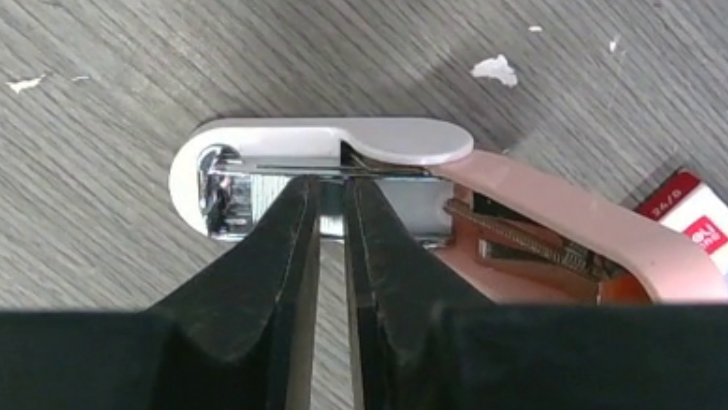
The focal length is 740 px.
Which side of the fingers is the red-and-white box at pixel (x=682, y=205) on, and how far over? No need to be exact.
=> right: 0.08 m
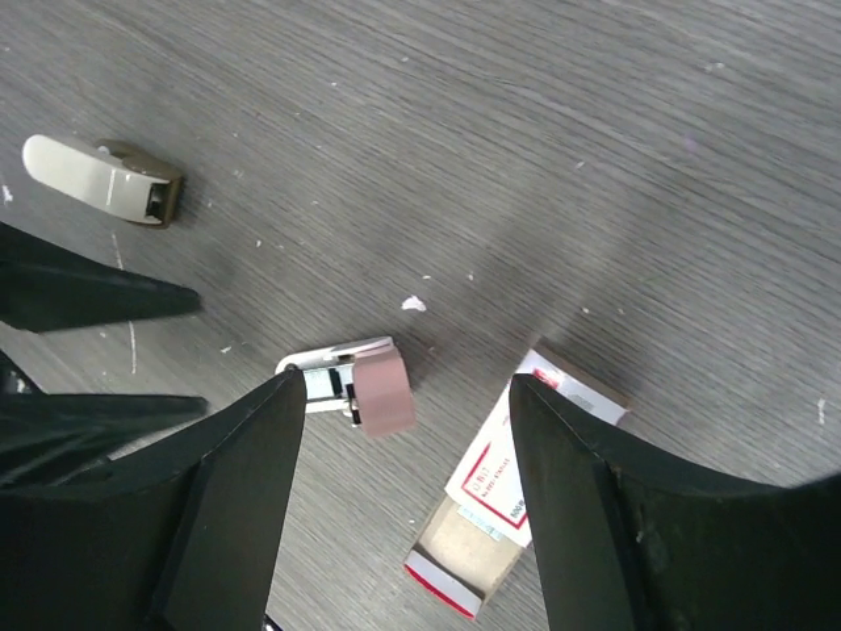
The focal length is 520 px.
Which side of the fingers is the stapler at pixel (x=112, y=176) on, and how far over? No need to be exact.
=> left: 0.13 m
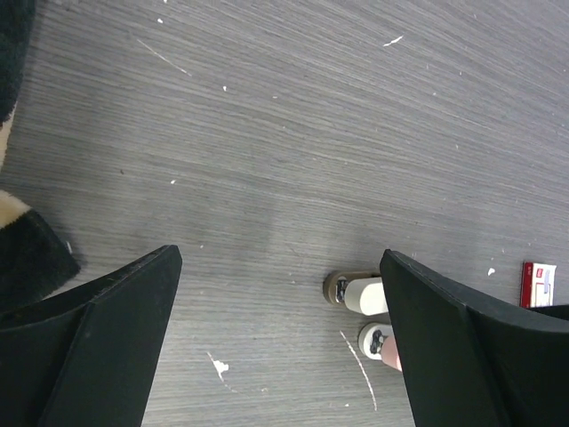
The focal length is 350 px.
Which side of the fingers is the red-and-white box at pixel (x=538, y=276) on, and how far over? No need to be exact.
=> right: 0.27 m
